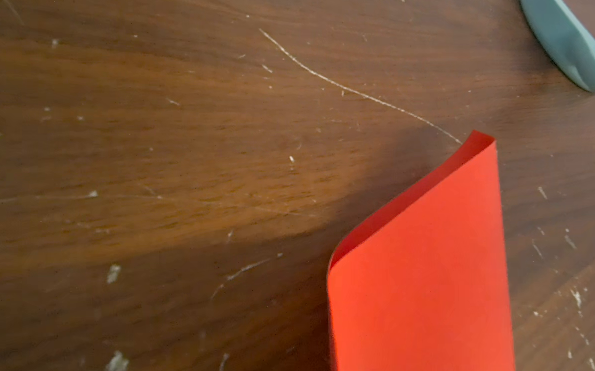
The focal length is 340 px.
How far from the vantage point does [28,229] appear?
0.332ft

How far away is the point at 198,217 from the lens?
12.0 centimetres

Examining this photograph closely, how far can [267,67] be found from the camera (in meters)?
0.16

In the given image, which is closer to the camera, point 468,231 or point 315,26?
point 468,231

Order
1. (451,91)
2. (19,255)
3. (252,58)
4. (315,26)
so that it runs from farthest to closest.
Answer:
(451,91)
(315,26)
(252,58)
(19,255)

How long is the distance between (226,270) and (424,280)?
0.07m

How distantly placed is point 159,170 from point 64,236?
0.106 ft

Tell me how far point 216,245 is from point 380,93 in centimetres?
11.6

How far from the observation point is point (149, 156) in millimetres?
121

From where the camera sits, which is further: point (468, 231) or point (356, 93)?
point (356, 93)

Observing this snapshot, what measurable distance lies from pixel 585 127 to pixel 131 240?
364mm

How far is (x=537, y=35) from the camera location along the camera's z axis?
294 mm

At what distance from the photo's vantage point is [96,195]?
0.11m

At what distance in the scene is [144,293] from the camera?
0.347 ft

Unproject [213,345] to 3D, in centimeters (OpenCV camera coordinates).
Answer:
(-2.6, 4.8, 10.8)

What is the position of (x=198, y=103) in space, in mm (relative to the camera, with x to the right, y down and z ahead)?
(-38, -29, 136)

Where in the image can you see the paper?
[417, 310]

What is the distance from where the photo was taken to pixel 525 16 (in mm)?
298
